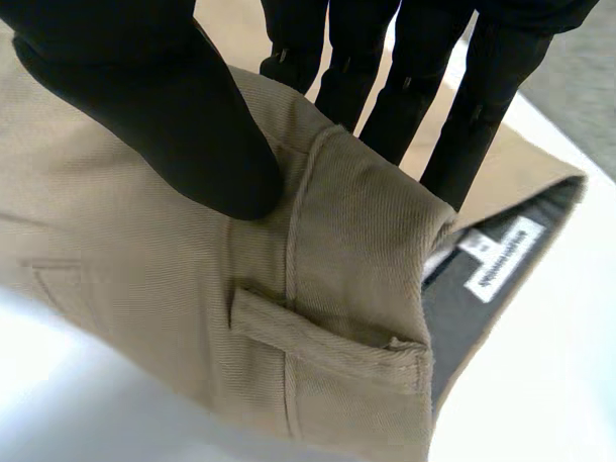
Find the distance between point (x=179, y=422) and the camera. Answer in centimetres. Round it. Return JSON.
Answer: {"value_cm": 15}
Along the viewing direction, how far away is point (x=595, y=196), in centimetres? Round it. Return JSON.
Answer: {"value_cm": 48}
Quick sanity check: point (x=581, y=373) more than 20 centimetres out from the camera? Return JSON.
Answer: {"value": true}
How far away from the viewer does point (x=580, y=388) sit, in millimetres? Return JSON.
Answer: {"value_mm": 263}
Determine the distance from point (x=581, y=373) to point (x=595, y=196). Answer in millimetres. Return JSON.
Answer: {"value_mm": 299}
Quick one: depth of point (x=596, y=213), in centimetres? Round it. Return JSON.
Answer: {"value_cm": 45}
